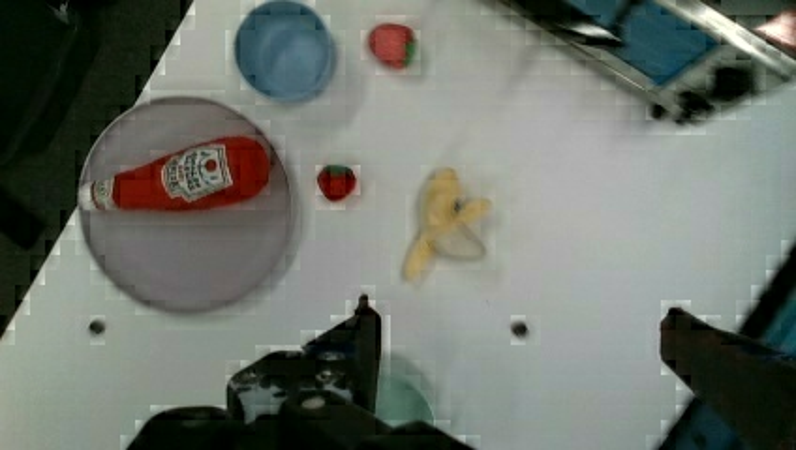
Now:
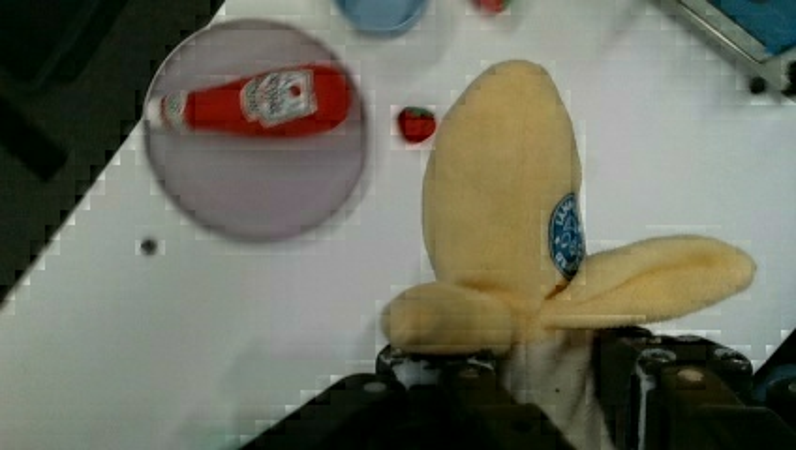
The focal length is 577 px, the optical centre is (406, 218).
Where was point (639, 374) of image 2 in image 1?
on the gripper
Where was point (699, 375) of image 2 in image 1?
on the gripper
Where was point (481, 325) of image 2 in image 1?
moved
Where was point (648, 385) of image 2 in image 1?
on the gripper
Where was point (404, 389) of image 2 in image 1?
on the gripper
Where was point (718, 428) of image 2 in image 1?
on the gripper
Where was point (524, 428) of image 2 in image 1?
on the gripper
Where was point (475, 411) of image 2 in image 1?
on the gripper
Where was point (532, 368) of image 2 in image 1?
out of view
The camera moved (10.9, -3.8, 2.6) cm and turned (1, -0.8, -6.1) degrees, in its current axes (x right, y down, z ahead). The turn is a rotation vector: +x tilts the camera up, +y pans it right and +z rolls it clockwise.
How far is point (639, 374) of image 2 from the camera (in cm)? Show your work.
Match in image 1: it moves with the camera, so can't triangulate
Estimated depth ~ 12.3 cm
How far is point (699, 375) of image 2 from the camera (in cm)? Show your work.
Match in image 1: it moves with the camera, so can't triangulate
Estimated depth ~ 11.3 cm
